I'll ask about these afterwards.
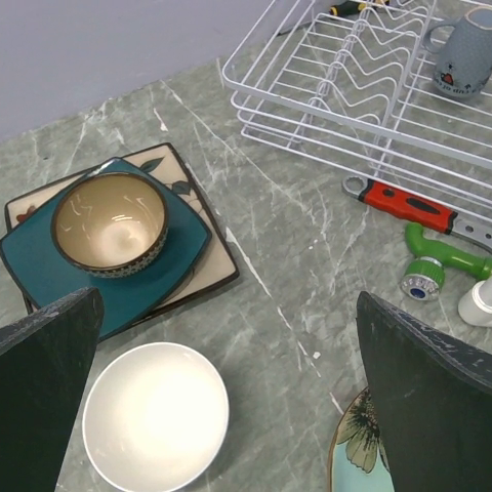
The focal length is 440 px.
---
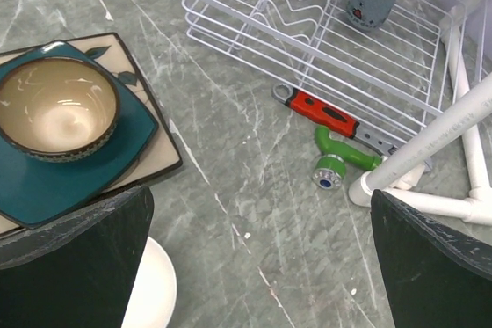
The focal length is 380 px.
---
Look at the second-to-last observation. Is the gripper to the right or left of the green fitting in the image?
left

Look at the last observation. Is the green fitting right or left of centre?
right

